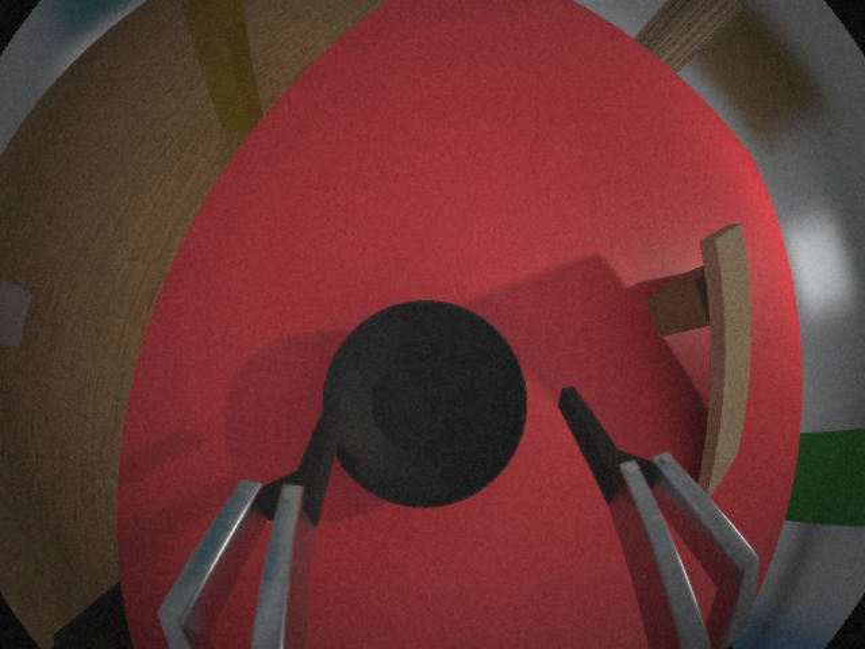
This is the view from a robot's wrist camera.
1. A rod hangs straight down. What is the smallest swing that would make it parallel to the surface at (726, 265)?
73°.
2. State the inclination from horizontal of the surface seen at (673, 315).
90°.
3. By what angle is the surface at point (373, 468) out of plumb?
47°.
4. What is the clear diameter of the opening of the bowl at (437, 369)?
0.093m.
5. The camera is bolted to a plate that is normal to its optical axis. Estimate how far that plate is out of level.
18°.
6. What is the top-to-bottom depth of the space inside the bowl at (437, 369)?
0.022m.
